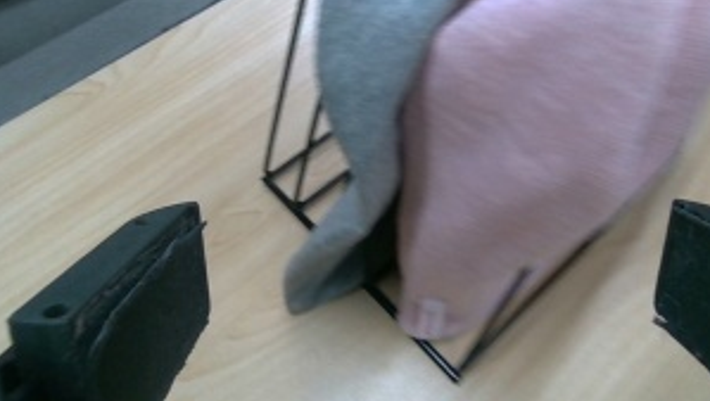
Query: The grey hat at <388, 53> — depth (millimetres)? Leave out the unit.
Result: 150
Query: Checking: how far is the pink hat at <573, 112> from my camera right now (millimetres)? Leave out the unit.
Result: 128
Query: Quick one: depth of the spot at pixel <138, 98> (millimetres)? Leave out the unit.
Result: 363
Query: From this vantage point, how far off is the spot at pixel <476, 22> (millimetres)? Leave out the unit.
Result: 143
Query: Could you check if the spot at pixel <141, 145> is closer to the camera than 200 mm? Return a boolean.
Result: false
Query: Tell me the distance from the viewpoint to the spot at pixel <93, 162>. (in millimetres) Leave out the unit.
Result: 334
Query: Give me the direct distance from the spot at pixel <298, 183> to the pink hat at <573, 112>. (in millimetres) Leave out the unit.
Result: 183
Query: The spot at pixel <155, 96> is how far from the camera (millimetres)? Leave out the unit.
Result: 362
